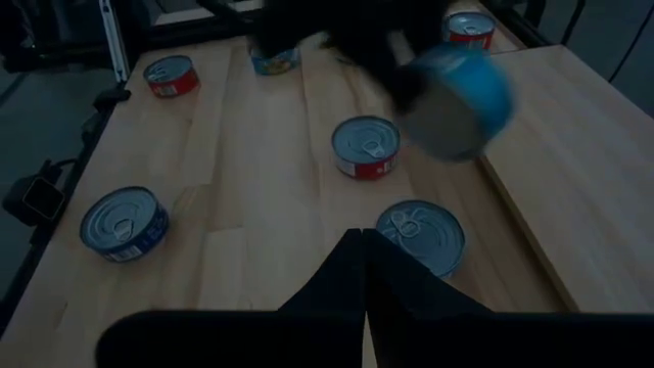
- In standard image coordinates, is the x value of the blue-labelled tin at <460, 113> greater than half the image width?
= yes
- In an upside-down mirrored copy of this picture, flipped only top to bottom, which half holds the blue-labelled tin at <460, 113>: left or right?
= right
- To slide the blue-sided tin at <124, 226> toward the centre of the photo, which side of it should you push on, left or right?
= left
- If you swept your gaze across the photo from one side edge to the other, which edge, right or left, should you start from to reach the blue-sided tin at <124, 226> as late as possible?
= right
